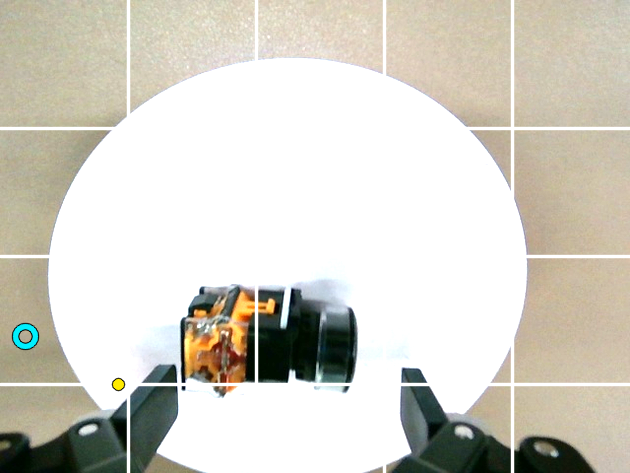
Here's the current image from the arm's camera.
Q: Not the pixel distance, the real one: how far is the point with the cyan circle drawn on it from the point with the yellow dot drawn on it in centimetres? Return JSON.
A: {"estimate_cm": 4.9}
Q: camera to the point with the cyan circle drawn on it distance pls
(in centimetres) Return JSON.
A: {"estimate_cm": 16.6}
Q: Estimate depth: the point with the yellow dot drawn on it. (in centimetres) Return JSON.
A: {"estimate_cm": 16.1}
